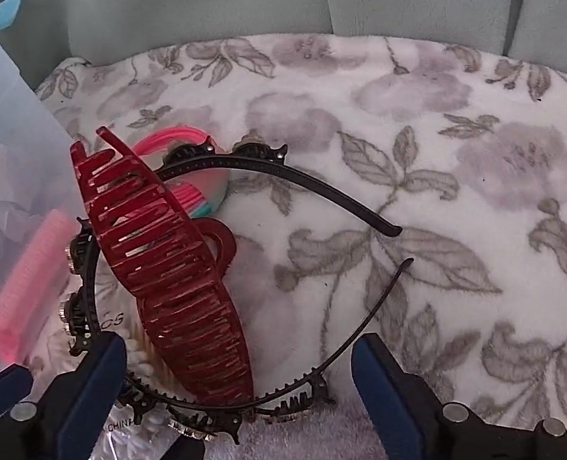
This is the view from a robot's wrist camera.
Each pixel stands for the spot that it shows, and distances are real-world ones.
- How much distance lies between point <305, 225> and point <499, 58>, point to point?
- ~157 millimeters
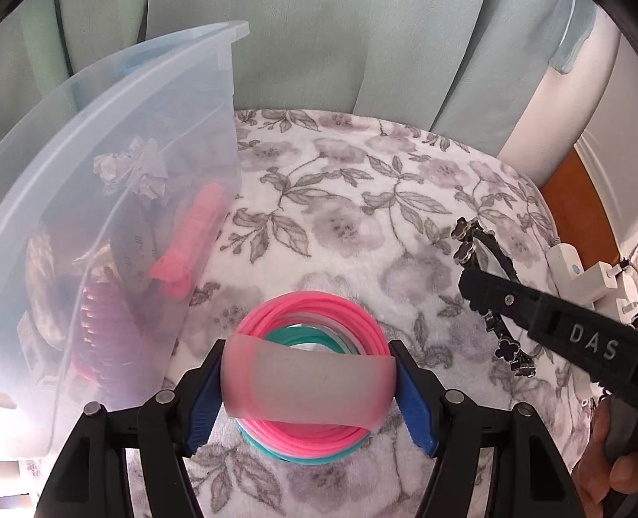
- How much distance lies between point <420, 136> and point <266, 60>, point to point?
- ~273 millimeters
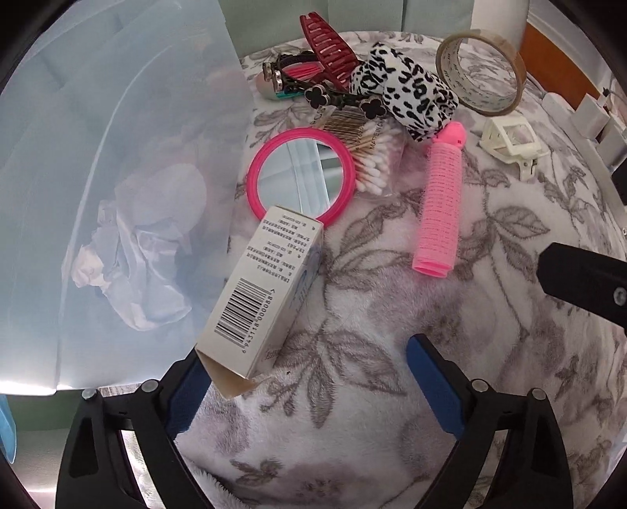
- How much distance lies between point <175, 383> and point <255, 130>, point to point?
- ~194 millimeters
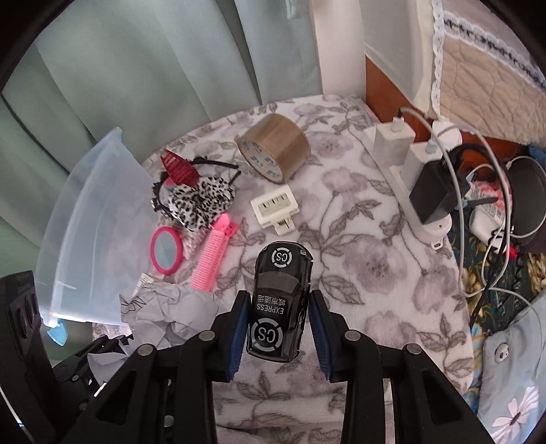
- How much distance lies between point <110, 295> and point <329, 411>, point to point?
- ~297 millimeters
